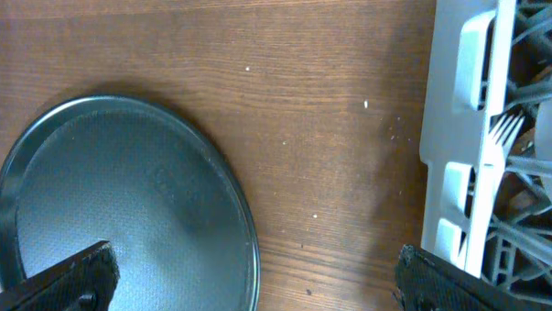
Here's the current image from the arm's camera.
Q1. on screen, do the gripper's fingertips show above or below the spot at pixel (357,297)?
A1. Above.

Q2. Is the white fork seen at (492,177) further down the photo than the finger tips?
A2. No.

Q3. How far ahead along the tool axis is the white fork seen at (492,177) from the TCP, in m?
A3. 0.073 metres.

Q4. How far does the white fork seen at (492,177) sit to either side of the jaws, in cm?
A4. Right: 13.2 centimetres.

